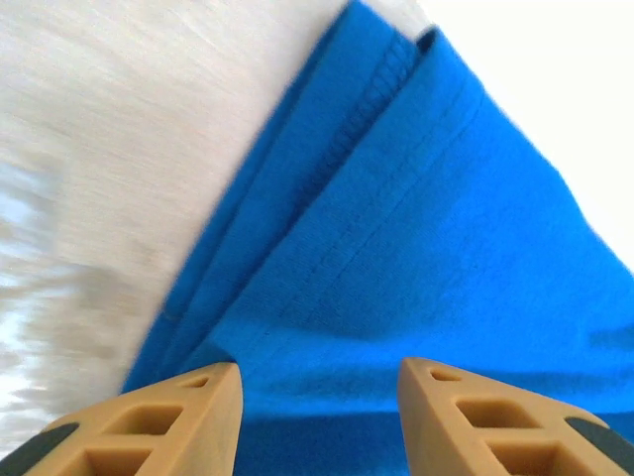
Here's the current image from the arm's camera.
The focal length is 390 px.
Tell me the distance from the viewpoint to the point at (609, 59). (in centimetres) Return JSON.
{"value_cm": 12.5}

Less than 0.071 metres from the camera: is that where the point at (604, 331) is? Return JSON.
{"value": false}

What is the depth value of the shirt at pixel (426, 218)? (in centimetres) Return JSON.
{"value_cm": 10.6}

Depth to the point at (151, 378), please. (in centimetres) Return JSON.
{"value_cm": 8.9}

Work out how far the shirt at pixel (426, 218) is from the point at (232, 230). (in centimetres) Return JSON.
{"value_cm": 5.3}

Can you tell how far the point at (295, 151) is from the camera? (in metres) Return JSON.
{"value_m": 0.089}

